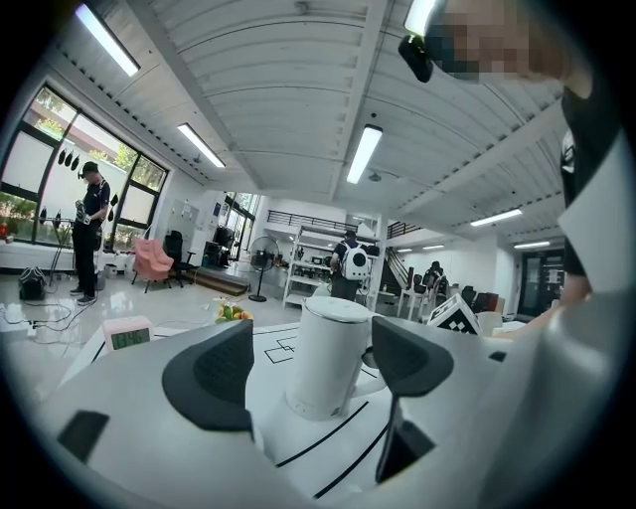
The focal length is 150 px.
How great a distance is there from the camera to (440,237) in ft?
13.352

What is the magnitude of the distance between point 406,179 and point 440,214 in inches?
73.04

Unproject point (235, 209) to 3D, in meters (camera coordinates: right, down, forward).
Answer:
(-2.592, -1.305, 4.343)

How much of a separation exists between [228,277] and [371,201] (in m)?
4.033

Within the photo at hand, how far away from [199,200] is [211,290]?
108.13 inches

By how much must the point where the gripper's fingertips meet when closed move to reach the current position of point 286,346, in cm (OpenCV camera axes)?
(-11.4, 29.0, 36.5)

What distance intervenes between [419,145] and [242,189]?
3979 mm

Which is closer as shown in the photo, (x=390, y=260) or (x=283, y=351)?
(x=283, y=351)

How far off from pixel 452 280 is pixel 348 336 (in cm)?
602.8

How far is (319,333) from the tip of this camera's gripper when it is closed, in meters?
0.147

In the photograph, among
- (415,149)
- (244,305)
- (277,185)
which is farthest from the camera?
(277,185)

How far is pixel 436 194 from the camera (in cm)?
231.3

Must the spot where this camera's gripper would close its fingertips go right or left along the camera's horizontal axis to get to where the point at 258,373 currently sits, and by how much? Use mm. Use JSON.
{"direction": "left", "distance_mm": 161}

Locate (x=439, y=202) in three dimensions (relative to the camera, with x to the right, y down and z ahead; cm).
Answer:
(276.9, -107.8, 272.6)

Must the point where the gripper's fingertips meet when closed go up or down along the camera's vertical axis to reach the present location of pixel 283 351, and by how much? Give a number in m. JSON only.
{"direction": "down", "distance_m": 0.288}

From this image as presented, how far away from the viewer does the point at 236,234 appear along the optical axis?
4.518 metres

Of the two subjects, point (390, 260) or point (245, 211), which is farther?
point (390, 260)

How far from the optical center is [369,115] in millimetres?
1354

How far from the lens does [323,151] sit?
7.134 ft

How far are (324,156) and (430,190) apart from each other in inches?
85.39

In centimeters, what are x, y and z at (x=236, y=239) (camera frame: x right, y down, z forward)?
(-262.4, -36.2, 453.8)

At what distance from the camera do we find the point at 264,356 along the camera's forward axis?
394mm

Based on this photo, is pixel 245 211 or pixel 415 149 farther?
pixel 245 211

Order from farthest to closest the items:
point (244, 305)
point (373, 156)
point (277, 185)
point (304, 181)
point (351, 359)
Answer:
point (277, 185)
point (304, 181)
point (244, 305)
point (373, 156)
point (351, 359)

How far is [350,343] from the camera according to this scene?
22.4 cm

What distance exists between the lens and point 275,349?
444 millimetres

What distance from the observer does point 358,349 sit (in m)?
0.230
